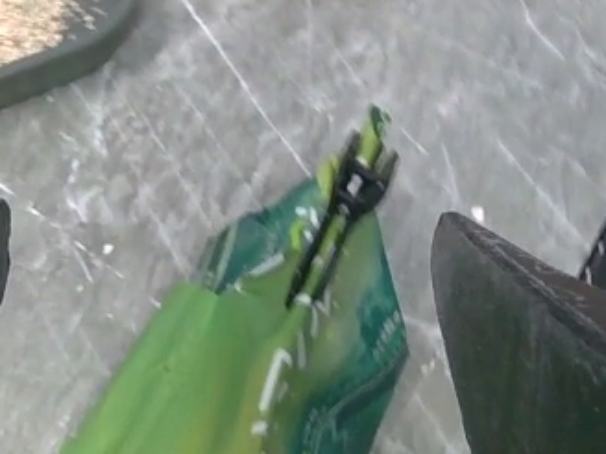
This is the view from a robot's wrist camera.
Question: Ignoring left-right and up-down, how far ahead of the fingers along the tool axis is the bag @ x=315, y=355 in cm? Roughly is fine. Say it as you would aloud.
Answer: four centimetres

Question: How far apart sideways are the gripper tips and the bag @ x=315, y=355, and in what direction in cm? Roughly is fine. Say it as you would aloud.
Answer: right three centimetres

